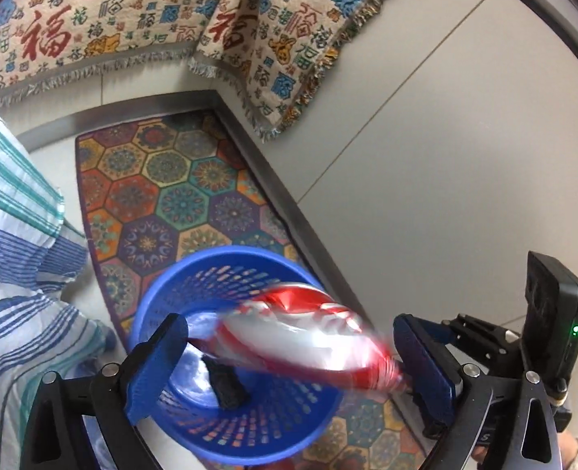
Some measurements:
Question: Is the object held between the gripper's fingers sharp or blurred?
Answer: It is blurred, as if it was moving when the photo was taken.

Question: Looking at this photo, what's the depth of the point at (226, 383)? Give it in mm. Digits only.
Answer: 387

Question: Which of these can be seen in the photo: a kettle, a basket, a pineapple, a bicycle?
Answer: Basket

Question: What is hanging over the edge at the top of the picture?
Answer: It is a patterned, fringed cloth with red characters on it.

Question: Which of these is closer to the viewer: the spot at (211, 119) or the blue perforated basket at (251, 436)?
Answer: blue perforated basket at (251, 436)

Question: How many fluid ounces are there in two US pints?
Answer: There are 32 US fluid ounces in two US pints.

